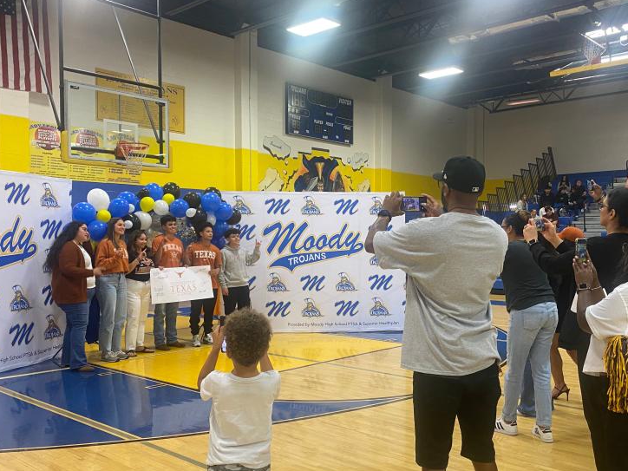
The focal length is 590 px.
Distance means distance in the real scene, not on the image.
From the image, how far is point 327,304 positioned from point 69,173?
5295 mm

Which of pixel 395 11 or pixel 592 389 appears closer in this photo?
pixel 592 389

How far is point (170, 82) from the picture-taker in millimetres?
12478

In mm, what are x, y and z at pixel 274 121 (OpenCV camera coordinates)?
(-932, -2738, 14354)

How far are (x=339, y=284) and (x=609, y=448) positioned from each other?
676 cm

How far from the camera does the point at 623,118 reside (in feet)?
60.4

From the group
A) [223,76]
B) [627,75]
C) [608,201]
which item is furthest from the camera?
[627,75]

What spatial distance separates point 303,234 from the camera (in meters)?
8.94

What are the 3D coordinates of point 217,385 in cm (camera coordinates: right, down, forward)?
(-37, 57, 224)

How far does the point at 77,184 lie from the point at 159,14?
3.81 meters

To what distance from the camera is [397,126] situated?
1818 centimetres

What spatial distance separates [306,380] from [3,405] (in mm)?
2756

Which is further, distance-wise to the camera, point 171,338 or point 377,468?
point 171,338

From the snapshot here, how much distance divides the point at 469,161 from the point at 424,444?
1153 millimetres

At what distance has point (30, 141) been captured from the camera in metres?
10.2

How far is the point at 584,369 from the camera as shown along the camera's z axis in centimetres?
253

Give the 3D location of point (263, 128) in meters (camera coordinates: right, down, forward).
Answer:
(-1.18, -2.51, 14.12)

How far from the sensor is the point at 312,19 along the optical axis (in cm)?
1211

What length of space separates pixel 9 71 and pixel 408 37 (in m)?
8.69

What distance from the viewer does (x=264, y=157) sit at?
1416cm

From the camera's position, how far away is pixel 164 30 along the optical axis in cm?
1241

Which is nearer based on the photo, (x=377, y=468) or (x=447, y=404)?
(x=447, y=404)

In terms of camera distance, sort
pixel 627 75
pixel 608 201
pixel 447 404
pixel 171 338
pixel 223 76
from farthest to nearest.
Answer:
pixel 627 75
pixel 223 76
pixel 171 338
pixel 608 201
pixel 447 404
